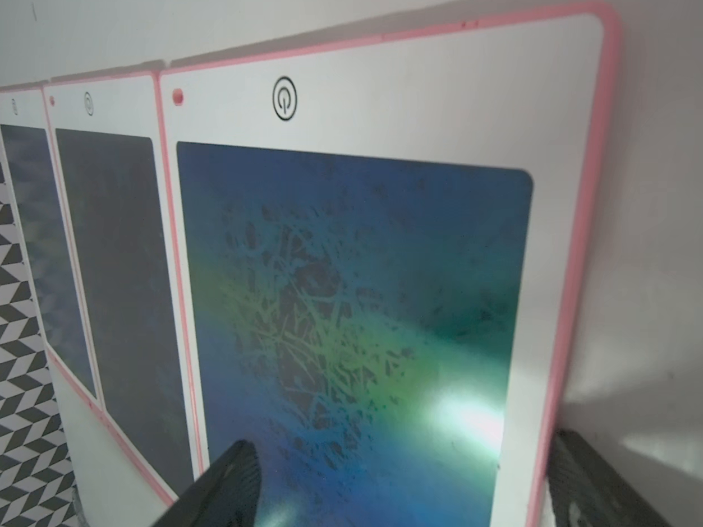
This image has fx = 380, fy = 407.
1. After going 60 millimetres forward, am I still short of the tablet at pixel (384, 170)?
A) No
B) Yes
A
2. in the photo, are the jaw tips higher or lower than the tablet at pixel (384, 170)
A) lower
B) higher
A
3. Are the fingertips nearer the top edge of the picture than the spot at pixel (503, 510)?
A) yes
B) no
A
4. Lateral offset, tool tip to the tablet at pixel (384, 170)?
right by 5 millimetres
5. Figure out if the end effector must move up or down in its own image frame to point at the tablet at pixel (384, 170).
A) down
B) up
B
